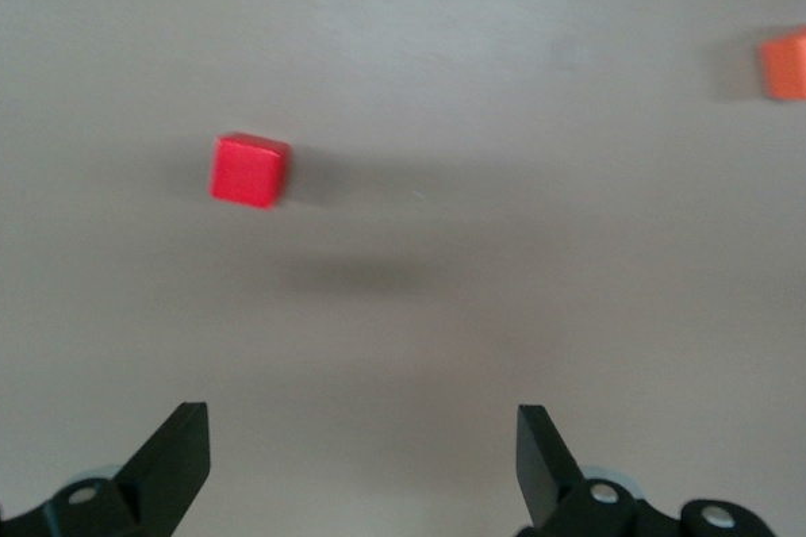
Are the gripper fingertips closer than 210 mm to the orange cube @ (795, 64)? No.
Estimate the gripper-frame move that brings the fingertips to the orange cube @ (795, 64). Right 323 mm, up 161 mm and forward 260 mm.
